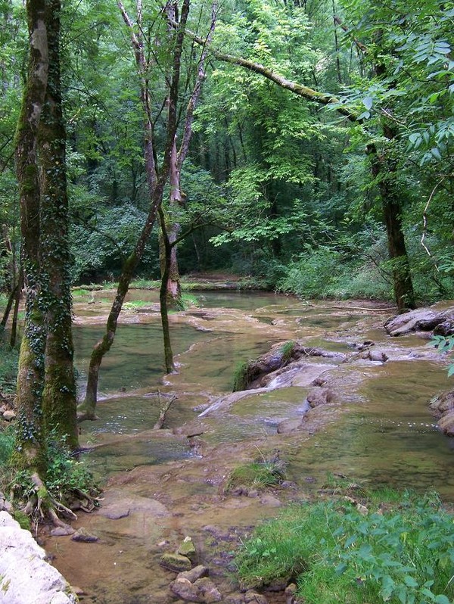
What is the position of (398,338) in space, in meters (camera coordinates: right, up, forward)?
(4.09, -0.88, 11.39)

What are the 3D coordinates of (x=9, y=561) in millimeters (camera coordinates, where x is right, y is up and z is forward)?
(-1268, -1511, 2783)

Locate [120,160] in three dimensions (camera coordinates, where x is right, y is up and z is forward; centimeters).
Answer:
(-209, 278, 941)

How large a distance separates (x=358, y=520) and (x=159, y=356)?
11.0 metres

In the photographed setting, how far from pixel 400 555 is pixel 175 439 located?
490 centimetres

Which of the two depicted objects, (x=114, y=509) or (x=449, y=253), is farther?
(x=449, y=253)

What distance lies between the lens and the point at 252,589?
3.17 m

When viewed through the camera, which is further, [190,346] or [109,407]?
[190,346]

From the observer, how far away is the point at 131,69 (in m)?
8.87

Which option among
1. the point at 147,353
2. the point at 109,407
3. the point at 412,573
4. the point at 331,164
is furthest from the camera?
the point at 331,164

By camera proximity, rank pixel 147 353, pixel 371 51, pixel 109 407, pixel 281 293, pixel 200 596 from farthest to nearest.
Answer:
pixel 281 293 → pixel 147 353 → pixel 109 407 → pixel 371 51 → pixel 200 596

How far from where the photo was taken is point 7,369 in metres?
10.1

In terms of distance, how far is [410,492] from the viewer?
4441 mm

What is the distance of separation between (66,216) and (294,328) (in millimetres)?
11326

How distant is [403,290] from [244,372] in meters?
5.85

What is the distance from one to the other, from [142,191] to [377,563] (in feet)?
125

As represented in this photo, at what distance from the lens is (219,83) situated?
2798 cm

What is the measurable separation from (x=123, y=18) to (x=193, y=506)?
45.5 feet

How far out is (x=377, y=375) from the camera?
8.47 m

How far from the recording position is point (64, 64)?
7.01 metres

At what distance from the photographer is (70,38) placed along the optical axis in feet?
24.1

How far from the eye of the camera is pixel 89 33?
7.73m

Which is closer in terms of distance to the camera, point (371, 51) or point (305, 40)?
point (371, 51)
